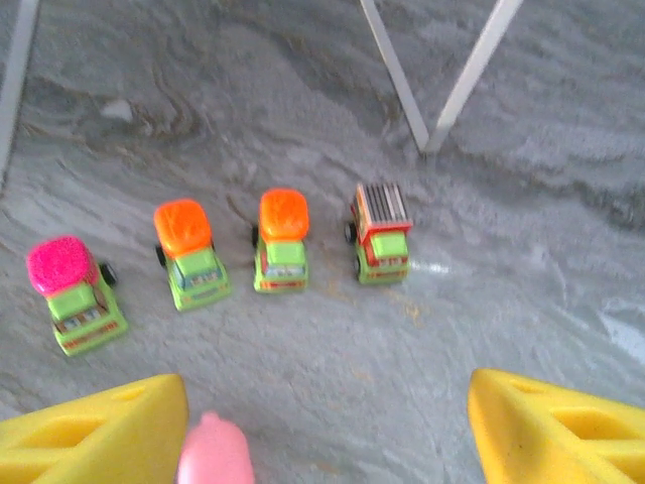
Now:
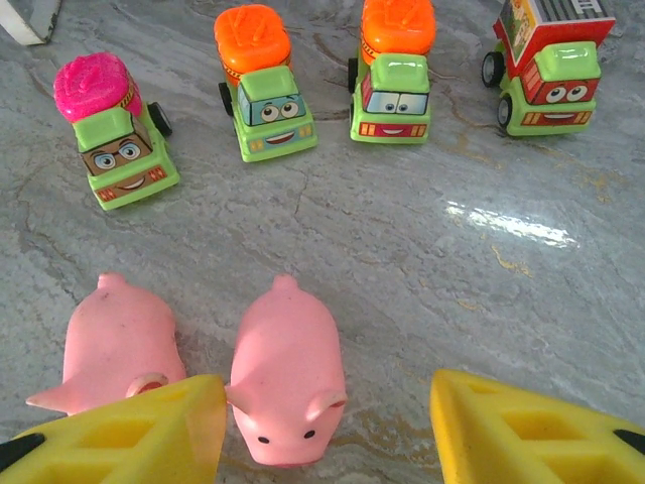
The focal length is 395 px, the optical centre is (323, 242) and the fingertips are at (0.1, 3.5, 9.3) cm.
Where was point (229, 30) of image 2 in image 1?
[166, 224]
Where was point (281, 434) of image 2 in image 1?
out of view
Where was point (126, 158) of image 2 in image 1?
[89, 320]
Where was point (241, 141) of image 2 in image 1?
[175, 296]
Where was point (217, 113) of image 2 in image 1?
[152, 263]
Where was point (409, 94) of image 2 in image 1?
[293, 265]
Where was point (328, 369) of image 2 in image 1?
[243, 474]
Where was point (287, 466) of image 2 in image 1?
out of view
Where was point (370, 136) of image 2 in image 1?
[268, 289]
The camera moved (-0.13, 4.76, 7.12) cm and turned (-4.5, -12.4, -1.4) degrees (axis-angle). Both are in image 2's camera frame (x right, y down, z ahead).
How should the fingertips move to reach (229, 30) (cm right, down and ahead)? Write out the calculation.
Match in image 1: (166, 224)
Lens distortion: small
Corrected for the turn = (166, 224) rotated by (4.5, 12.4, 1.4) degrees = (259, 192)
Parallax in y = 192 - 30 = 162 px
Pixels from centre = 192 - 242 = -50 px
Depth = (focal length · move down - pixels from centre · move ahead) / parallax = (395 · 4.76 - (-50) · 7.12) / 162 = (1880.2 - (-356)) / 162 = 2236.2 / 162 = 13.8 cm
Right of the camera = (x - centre x) · depth / focal length = (229 - 323) · 13.8 / 395 = -3.3 cm
Down from the camera = (y - centre y) · depth / focal length = (30 - 242) · 13.8 / 395 = -7.4 cm
Offset = (right, down, depth) - fingertips = (-3.3, -7.4, 13.8) - (0.1, 3.5, 9.3) = (-3.4, -10.9, 4.5) cm
If I closed now, would that point be between the fingertips? no
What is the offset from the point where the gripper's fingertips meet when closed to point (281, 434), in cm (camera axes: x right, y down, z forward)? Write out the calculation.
Match in image 1: out of view, so can't triangulate
Depth ≈ 9.4 cm
Right of the camera = (x - centre x) · depth / focal length = (281 - 323) · 9.4 / 395 = -1.0 cm
Down from the camera = (y - centre y) · depth / focal length = (434 - 242) · 9.4 / 395 = 4.6 cm
Offset = (right, down, depth) - fingertips = (-1.0, 4.6, 9.4) - (0.1, 3.5, 9.3) = (-1.1, 1.1, 0.1) cm
If I closed now, would that point be between the fingertips? maybe
